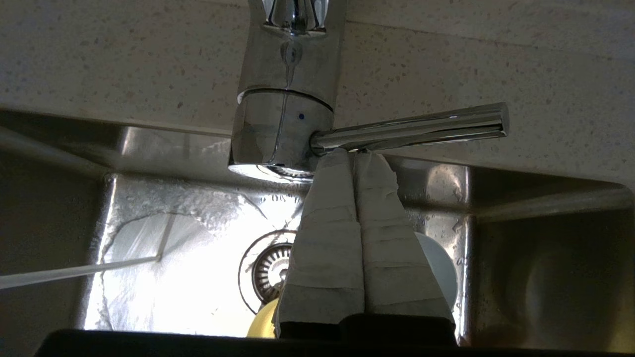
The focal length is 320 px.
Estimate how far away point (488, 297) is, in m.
0.38
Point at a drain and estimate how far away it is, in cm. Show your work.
Position in the image: (268, 271)
Edges: (261, 301), (276, 244)
Apparent span = sqrt((276 - 261)**2 + (301 - 244)**2) = 59 px
Physical span ~ 7.0 cm
Depth = focal length * physical span / apparent span = 320 * 7.0 / 59 = 38.0 cm
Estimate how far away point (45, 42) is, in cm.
19.1
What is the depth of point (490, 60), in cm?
21.7
